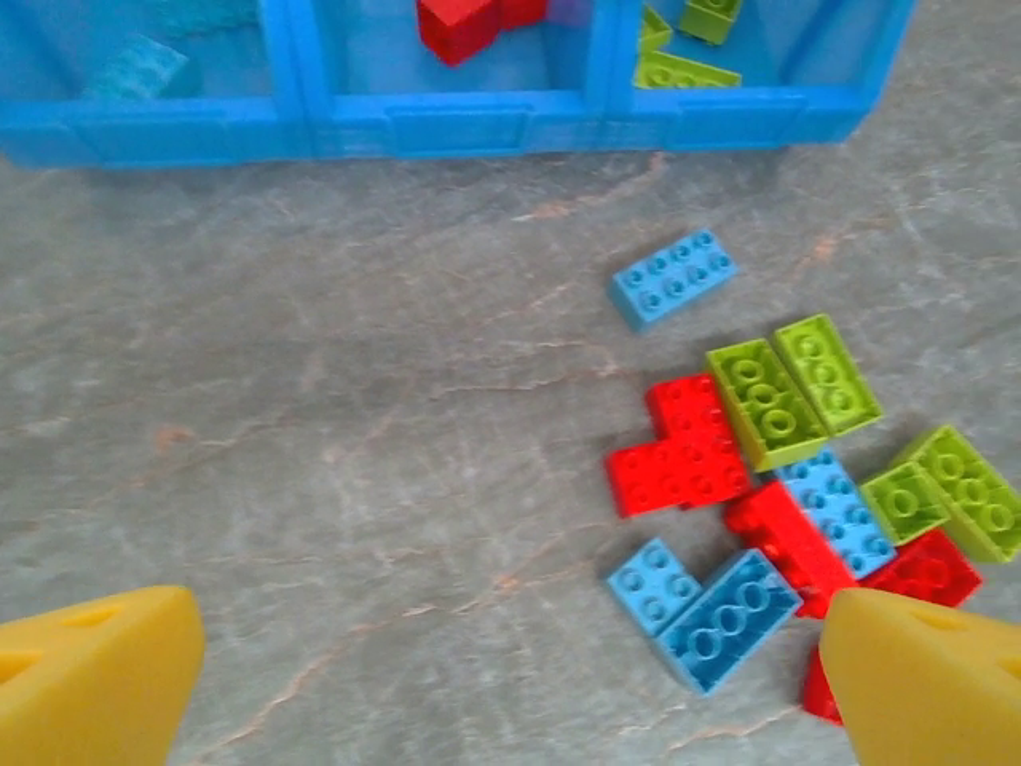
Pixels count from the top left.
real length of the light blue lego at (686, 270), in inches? It's about 2.7 inches long.
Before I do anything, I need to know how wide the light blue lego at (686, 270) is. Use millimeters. Around 32 millimeters, I'd say.
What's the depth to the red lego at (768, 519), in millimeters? It's about 289 millimeters away.
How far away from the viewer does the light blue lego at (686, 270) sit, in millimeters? I'd estimate 341 millimeters.
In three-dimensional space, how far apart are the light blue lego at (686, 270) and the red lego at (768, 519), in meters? Around 0.137 meters.
